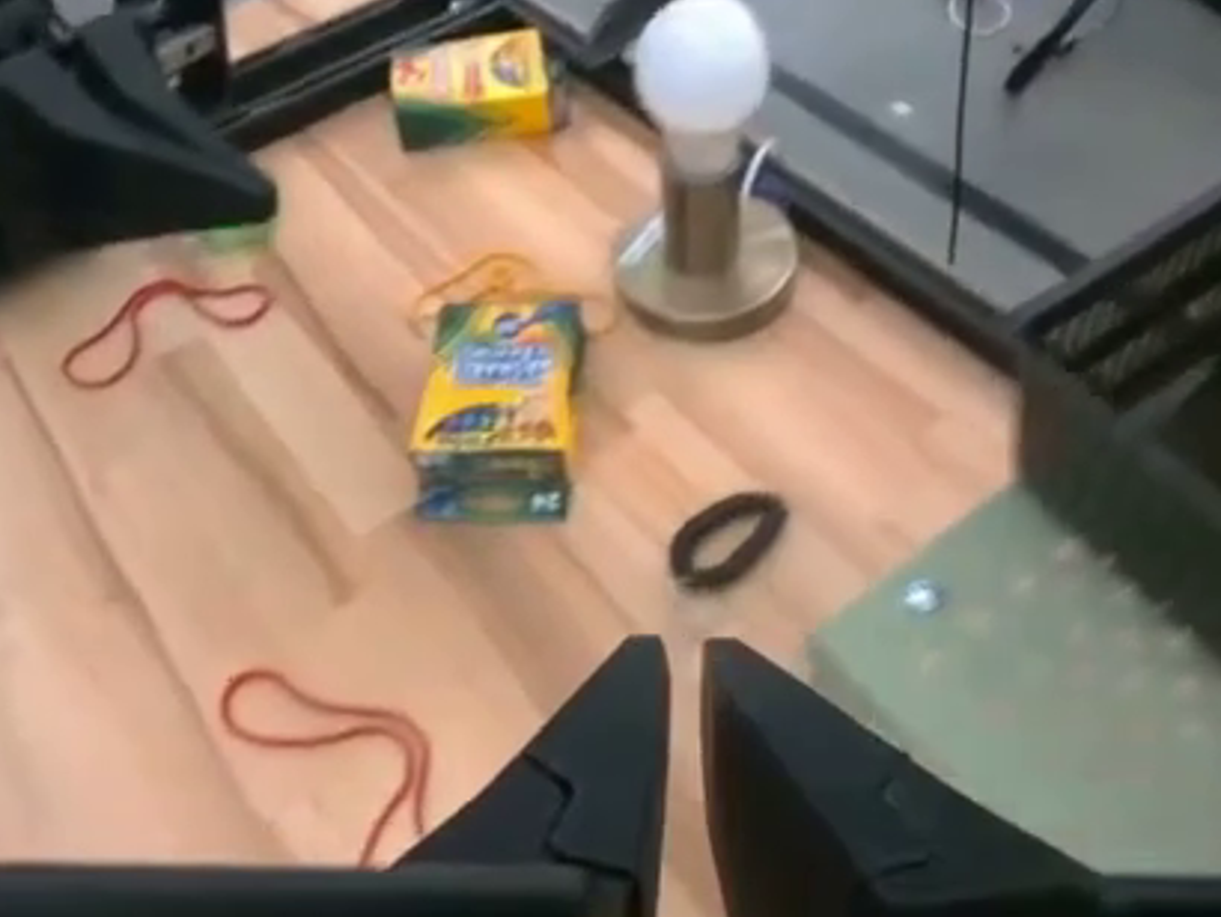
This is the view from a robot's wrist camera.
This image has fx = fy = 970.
- longest side of the yellow-and-green crayon box located at x=477, y=90: 0.099 meters
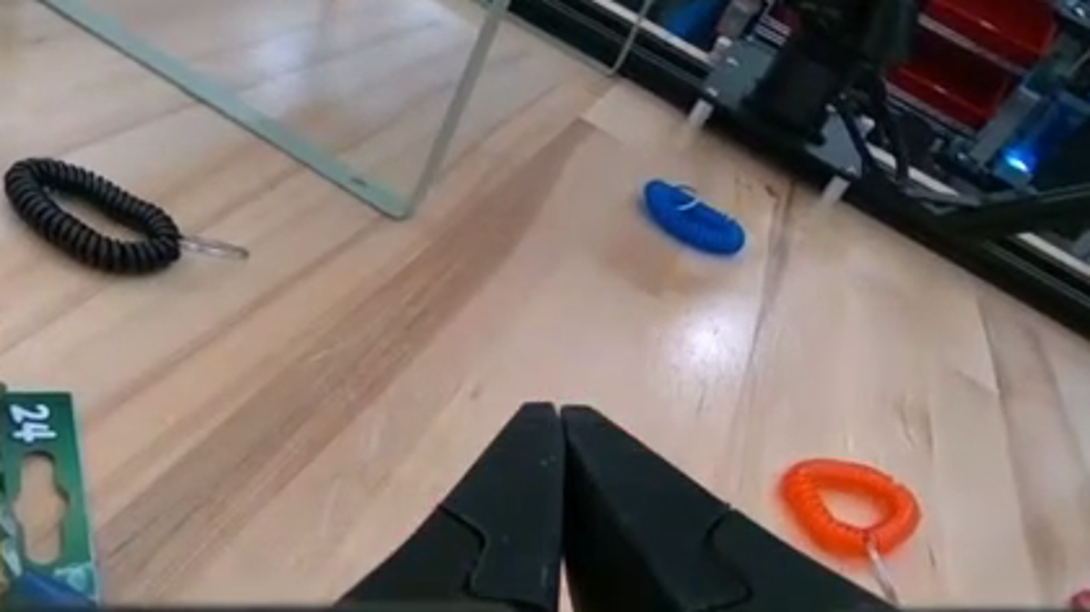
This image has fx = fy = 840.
- longest side of the black coil located at x=133, y=258: 0.059 meters
